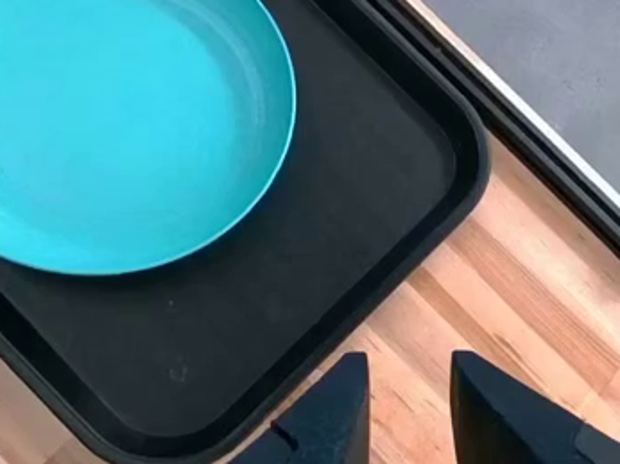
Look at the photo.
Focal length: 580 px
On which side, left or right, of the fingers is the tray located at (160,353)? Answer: left
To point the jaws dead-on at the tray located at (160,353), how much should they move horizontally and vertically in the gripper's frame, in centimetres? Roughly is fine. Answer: 14 centimetres left and 13 centimetres down
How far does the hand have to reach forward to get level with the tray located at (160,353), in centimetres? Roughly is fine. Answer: 24 centimetres
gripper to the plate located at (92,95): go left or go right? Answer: left
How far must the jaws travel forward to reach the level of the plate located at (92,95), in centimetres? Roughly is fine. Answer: 33 centimetres
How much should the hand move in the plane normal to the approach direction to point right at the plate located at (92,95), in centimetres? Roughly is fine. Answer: 20 centimetres left and 3 centimetres up
